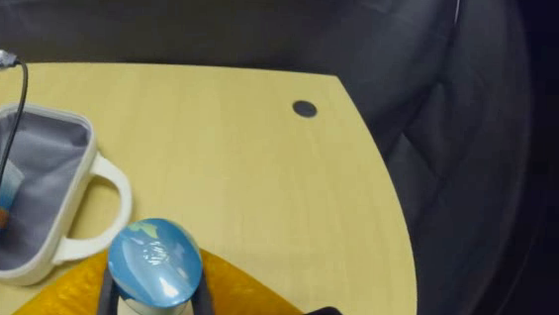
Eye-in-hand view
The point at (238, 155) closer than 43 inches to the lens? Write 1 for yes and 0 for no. 1
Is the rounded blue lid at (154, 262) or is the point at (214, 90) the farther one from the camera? The point at (214, 90), by depth.
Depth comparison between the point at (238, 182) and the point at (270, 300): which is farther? That would be the point at (238, 182).
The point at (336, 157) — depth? 22.1 inches or so.
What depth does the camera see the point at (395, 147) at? Estimated at 43.2 inches.
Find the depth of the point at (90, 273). Roughly 4.2 inches.
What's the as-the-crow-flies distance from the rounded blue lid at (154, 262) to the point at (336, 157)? Best guess: 18.8 inches.
